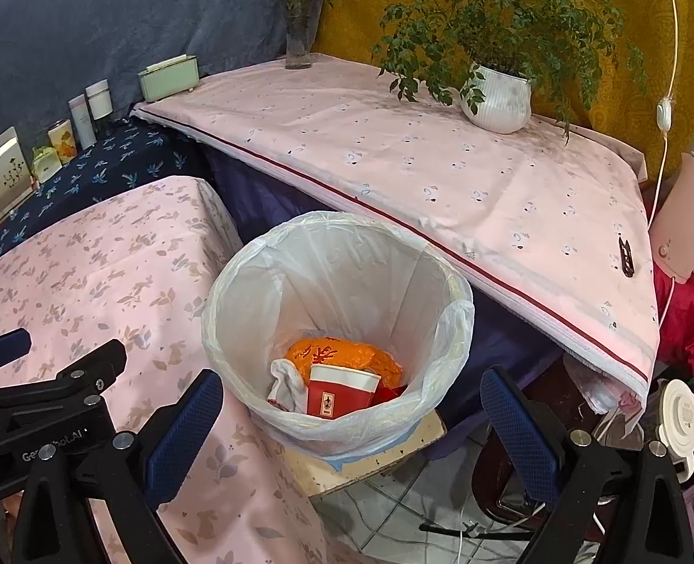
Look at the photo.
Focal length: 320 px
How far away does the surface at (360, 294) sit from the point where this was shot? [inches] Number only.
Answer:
17.6
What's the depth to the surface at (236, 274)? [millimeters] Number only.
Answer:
320
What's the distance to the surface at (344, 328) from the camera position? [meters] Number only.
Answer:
0.492
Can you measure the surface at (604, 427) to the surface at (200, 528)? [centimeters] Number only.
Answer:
65.8
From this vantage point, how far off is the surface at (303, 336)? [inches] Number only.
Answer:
19.0
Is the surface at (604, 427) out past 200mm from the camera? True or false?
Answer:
True
